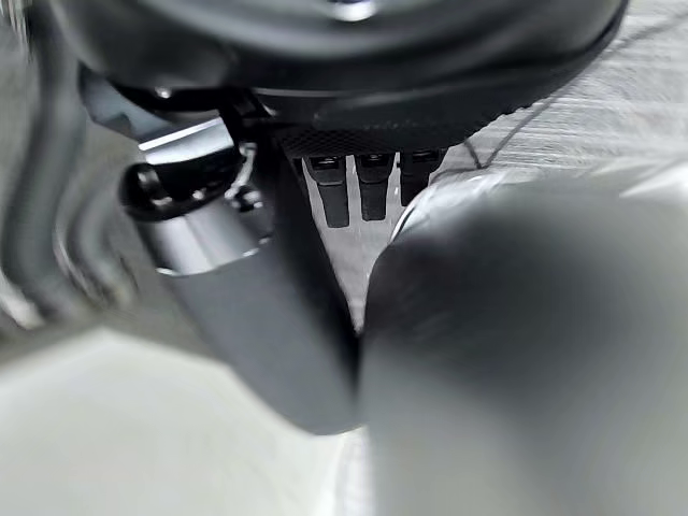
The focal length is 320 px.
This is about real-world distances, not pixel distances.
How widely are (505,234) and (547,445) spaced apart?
0.243ft

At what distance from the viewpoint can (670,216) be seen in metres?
0.117

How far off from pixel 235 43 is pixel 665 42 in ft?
2.467

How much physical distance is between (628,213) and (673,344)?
0.054 metres

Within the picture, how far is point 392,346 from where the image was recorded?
95mm

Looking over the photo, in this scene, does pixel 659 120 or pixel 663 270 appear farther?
pixel 659 120

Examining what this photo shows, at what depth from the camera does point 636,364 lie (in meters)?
0.087

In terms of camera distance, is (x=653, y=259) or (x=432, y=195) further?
(x=432, y=195)

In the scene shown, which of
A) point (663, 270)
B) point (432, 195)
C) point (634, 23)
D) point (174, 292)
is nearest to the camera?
point (174, 292)

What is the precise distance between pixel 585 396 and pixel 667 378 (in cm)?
2.2

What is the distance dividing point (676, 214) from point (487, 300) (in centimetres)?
7.9

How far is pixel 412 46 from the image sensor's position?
46mm

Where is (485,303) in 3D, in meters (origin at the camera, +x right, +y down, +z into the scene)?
(0.048, 0.012, 0.109)

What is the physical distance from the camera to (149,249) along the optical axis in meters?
0.063

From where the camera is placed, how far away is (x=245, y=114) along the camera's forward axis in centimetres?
5.6

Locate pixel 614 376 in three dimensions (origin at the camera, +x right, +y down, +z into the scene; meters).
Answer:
(0.073, 0.029, 0.087)

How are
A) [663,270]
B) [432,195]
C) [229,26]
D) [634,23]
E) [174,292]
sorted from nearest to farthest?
[229,26]
[174,292]
[663,270]
[432,195]
[634,23]

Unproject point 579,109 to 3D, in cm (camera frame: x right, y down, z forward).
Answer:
(39.9, -26.7, 54.5)

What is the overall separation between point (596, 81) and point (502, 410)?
0.675m

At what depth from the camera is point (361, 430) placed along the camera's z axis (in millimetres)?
95

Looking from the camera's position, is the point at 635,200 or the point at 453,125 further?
the point at 635,200

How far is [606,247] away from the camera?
0.113 m

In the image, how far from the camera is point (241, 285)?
0.066m
